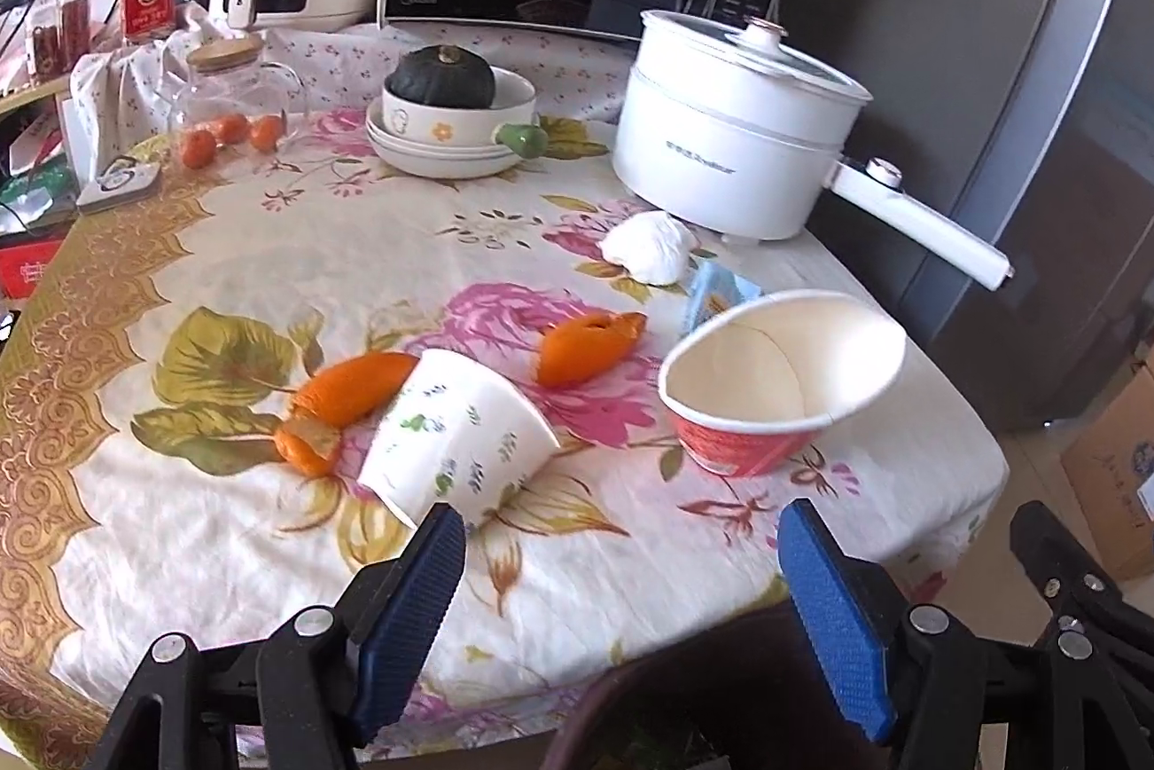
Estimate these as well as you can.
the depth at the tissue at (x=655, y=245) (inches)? 15.9
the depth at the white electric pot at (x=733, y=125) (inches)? 16.4
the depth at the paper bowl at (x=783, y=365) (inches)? 11.3
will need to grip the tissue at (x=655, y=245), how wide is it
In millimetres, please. 63
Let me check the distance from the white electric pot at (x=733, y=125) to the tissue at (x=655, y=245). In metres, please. 0.131
